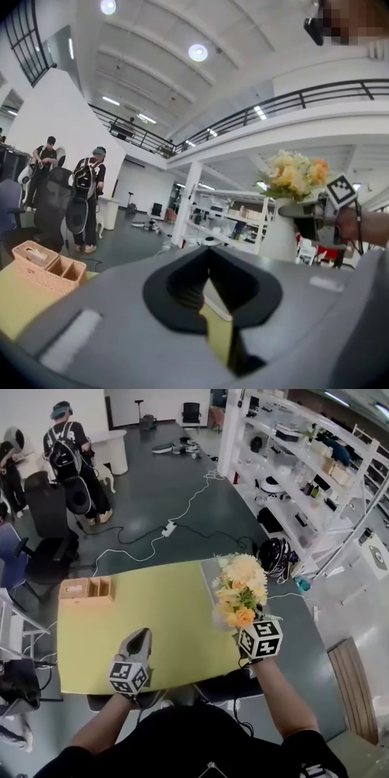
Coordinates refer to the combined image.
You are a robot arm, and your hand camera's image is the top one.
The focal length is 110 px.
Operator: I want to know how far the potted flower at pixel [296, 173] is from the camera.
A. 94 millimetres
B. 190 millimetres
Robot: B. 190 millimetres
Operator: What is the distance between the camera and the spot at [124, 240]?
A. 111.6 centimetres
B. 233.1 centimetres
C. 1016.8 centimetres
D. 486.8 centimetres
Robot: B. 233.1 centimetres
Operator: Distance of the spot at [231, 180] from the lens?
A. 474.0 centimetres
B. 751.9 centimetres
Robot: A. 474.0 centimetres
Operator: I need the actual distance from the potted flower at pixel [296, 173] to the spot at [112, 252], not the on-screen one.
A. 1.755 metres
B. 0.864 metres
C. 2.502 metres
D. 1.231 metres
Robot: C. 2.502 metres
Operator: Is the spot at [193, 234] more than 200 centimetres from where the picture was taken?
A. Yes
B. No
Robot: A. Yes
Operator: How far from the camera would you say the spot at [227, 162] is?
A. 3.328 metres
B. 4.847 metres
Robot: A. 3.328 metres
